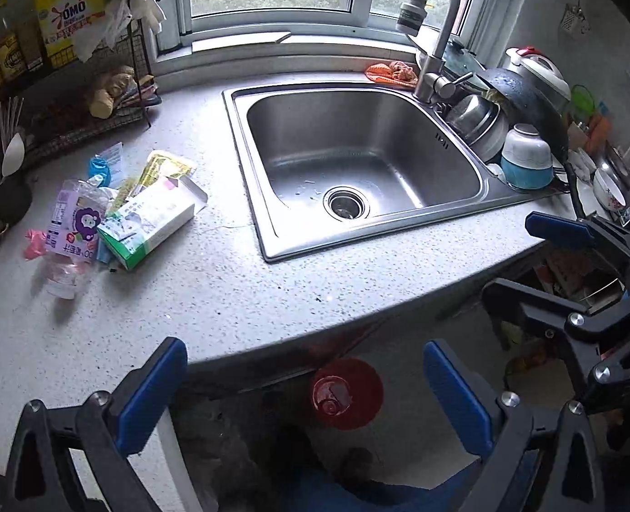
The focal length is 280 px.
Guess how far the red bin is from the lens.
Answer: 0.855 m
How far is point 454,160 located from the blue scrap at 97,168?
Answer: 0.615 m
is the yellow wrapper at 163,166 further away than 0.2 m from cam
(yes/no)
Answer: yes
Checking: how far is the steel sink at 362,166 from my camera right now?
Answer: 0.654 m
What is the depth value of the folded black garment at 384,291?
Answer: This photo doesn't show any folded black garment.
